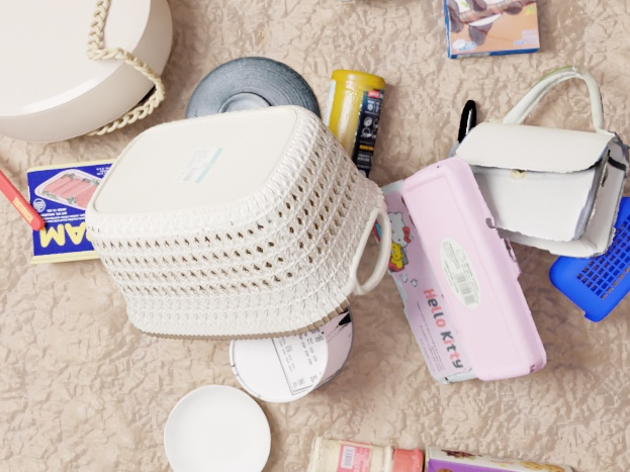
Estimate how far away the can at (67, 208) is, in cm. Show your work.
Opposite edges: (70, 164), (70, 261)
Physical size ≈ 9.4 cm
Size in pixels = 261 - 164 = 97 px
Focal length ≈ 930 px
Depth = focal length * physical size / size in pixels = 930 * 9.4 / 97 = 90.1 cm
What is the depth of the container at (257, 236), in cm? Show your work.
Opposite edges: (86, 225), (389, 225)
Physical size ≈ 26.1 cm
Size in pixels = 389 - 86 = 303 px
Depth = focal length * physical size / size in pixels = 930 * 26.1 / 303 = 80.1 cm
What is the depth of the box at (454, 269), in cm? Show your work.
Opposite edges: (423, 167), (496, 380)
Physical size ≈ 20.7 cm
Size in pixels = sqrt((496 - 423)^2 + (380 - 167)^2) = 225 px
Depth = focal length * physical size / size in pixels = 930 * 20.7 / 225 = 85.6 cm
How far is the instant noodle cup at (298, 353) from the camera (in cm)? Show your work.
Opposite edges: (232, 372), (353, 338)
Physical size ≈ 11.6 cm
Size in pixels = sqrt((353 - 232)^2 + (372 - 338)^2) = 126 px
Depth = focal length * physical size / size in pixels = 930 * 11.6 / 126 = 85.6 cm
